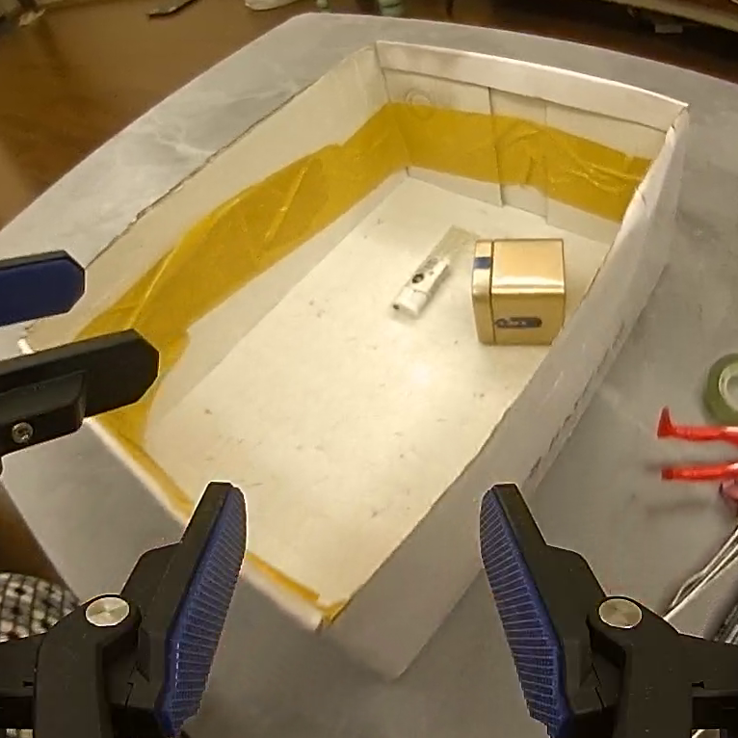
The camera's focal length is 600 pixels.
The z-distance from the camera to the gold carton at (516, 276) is twelve inches.
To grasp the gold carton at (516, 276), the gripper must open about two inches.
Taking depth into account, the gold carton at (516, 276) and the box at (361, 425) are five inches apart.
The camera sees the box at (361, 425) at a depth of thirteen inches.
